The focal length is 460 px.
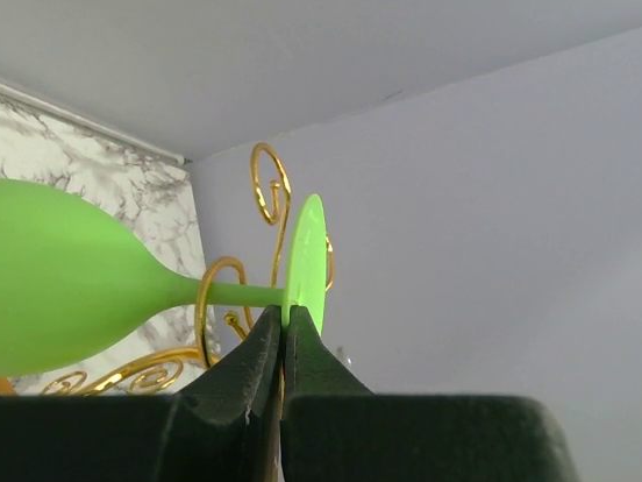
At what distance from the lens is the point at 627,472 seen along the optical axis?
690 mm

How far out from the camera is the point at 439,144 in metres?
0.795

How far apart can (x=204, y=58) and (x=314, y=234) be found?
18.48 inches

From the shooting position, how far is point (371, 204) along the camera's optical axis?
0.824 m

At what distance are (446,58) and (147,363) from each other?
61.3cm

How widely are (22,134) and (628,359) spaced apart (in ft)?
2.919

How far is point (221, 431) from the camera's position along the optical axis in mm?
43

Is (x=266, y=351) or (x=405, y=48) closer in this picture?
(x=266, y=351)

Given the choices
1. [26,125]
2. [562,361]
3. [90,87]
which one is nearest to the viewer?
[26,125]

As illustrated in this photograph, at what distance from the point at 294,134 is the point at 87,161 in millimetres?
381

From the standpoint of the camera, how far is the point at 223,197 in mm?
906

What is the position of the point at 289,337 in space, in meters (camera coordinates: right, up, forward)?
(-0.008, -0.024, 0.114)

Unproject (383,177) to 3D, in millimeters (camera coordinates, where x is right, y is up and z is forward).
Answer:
(110, 112, 820)

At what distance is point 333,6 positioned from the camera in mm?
504

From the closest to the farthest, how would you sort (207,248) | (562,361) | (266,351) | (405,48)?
(266,351) → (405,48) → (562,361) → (207,248)

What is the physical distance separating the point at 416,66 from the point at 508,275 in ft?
1.192

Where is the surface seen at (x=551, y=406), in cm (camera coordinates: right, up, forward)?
(36.9, -26.5, 72.4)

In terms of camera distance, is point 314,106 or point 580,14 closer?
point 580,14

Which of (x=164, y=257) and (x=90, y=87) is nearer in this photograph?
(x=90, y=87)

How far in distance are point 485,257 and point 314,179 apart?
332 mm

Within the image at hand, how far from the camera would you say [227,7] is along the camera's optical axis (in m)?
0.467

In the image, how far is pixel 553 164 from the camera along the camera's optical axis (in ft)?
2.434

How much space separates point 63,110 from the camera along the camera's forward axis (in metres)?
0.592
